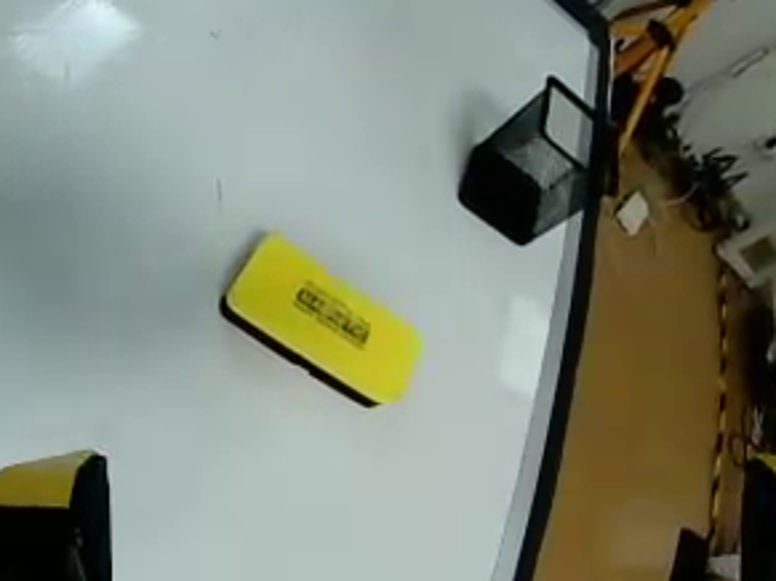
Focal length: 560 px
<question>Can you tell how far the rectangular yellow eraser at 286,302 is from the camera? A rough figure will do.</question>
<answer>About 28 cm</answer>
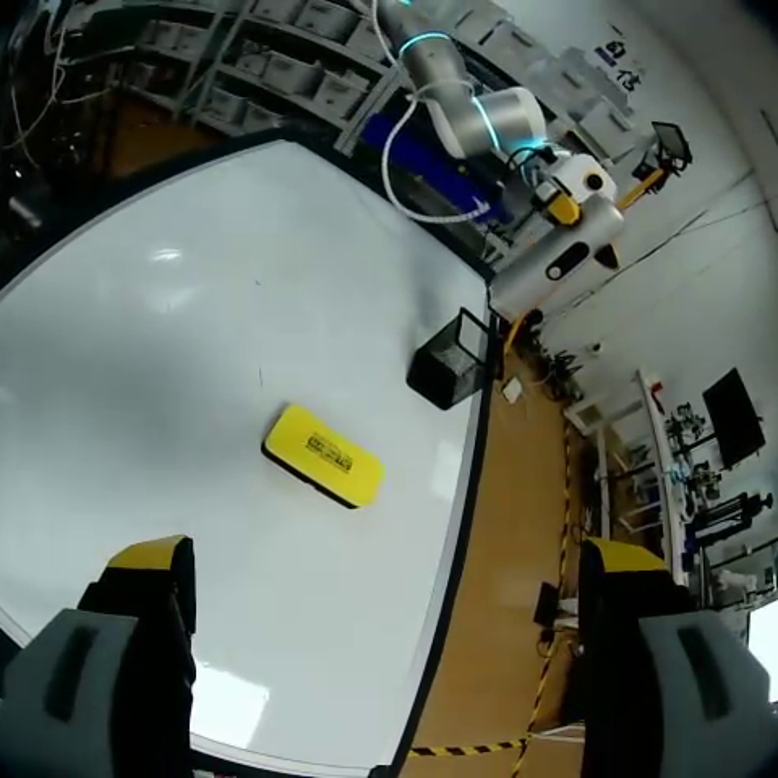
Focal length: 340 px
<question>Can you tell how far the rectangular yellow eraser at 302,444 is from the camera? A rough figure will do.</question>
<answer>About 29 cm</answer>
